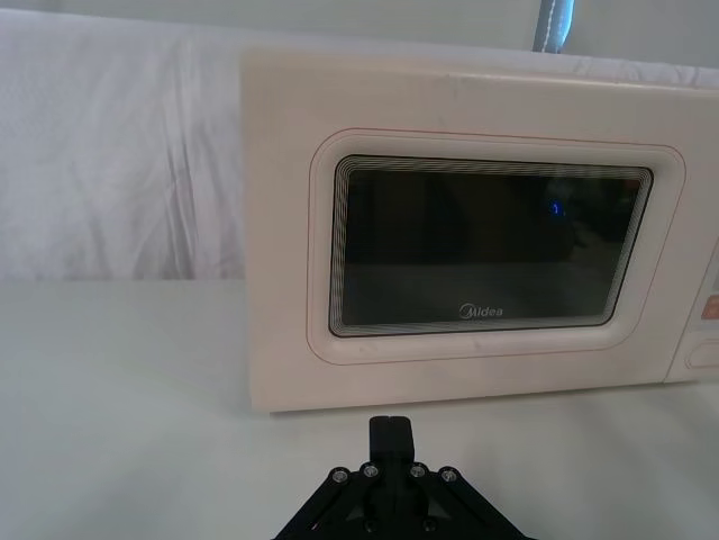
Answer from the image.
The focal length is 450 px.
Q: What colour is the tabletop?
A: The tabletop is white or pale grey.
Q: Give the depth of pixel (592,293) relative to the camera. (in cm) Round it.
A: 35 centimeters.
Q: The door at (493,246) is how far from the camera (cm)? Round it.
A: 32 centimeters.
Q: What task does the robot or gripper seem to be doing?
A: It seems to be approaching a kitchen appliance with a closed door, perhaps to open it, though the exact task isn't clear.
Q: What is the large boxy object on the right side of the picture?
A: It is a microwave oven.
